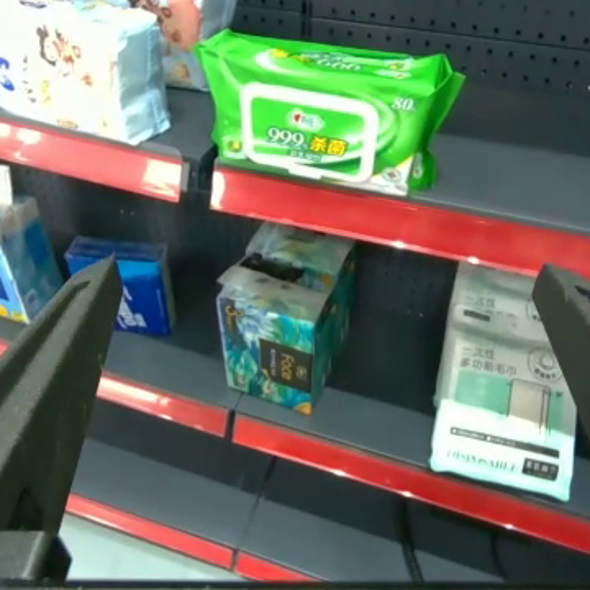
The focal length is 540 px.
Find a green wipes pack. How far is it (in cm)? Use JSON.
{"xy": [330, 112], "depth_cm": 41.9}
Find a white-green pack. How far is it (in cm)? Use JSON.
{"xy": [505, 425], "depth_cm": 69.2}
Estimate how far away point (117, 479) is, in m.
1.008
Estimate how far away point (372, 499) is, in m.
1.019
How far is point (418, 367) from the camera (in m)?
0.825
